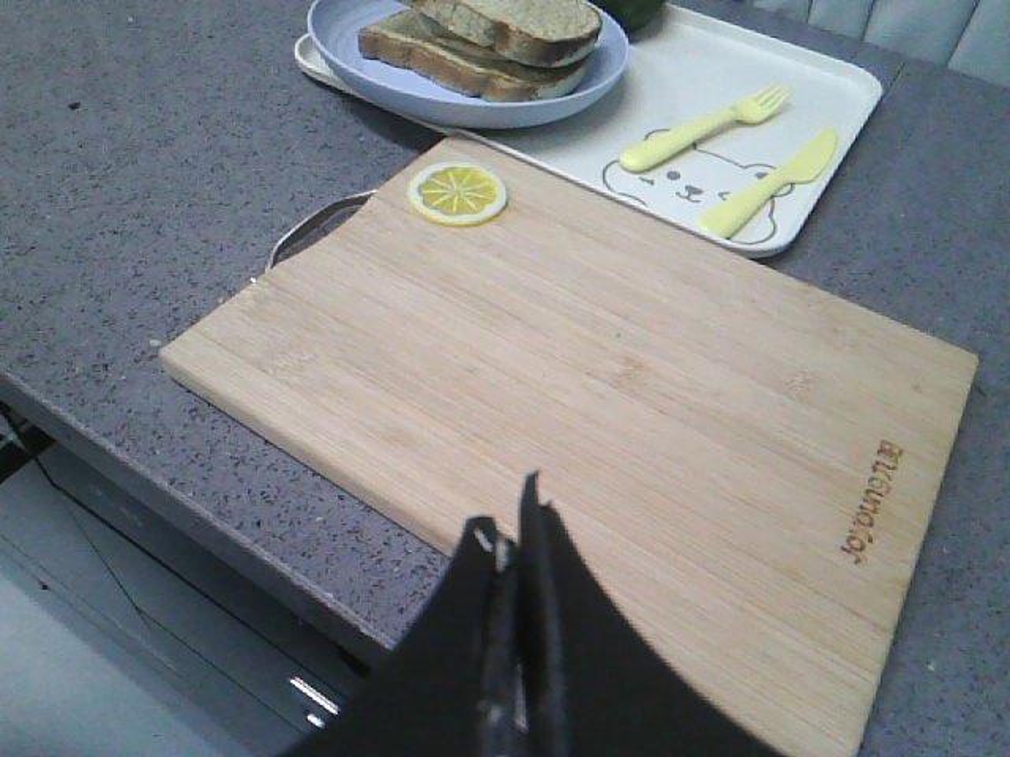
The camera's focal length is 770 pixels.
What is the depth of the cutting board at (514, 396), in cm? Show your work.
Physical span ≈ 32.8 cm
Edges: (252, 284), (913, 568)
Span in pixels = √((913 − 252)² + (568 − 284)²) = 719 px
Distance = focal length × physical span ÷ span in pixels = 770 × 32.8 ÷ 719 = 35.1 cm
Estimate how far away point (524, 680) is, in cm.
10.2
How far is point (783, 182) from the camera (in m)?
0.510
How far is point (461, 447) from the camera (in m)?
0.340
